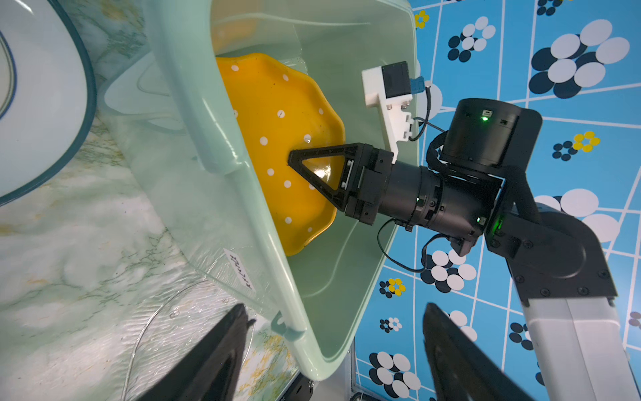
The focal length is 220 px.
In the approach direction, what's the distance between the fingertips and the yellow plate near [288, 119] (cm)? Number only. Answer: 18.1
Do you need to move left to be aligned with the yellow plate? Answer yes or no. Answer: Yes
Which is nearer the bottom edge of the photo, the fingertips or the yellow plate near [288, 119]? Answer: The fingertips
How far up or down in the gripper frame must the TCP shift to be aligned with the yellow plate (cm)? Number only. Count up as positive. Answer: +4.1
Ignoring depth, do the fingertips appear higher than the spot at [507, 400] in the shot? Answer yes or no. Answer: Yes
